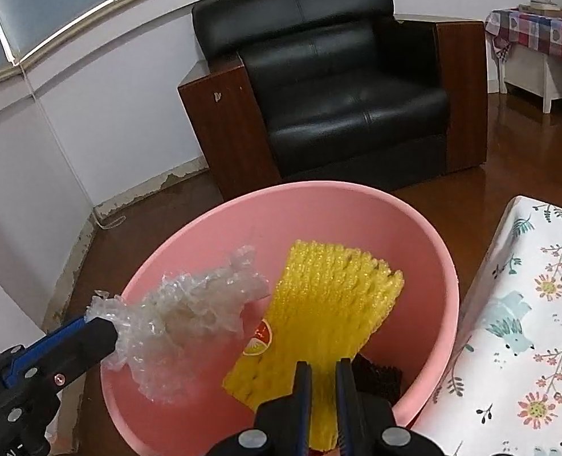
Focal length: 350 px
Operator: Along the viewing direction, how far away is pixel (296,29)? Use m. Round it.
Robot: 1.2
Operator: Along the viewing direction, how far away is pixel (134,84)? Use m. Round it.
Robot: 1.4
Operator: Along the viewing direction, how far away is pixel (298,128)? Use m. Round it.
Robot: 0.9
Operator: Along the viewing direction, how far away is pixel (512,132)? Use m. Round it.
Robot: 1.3
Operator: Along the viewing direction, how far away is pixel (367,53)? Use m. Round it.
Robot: 1.2
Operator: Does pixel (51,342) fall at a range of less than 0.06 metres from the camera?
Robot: nope
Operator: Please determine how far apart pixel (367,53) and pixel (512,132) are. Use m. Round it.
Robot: 0.7
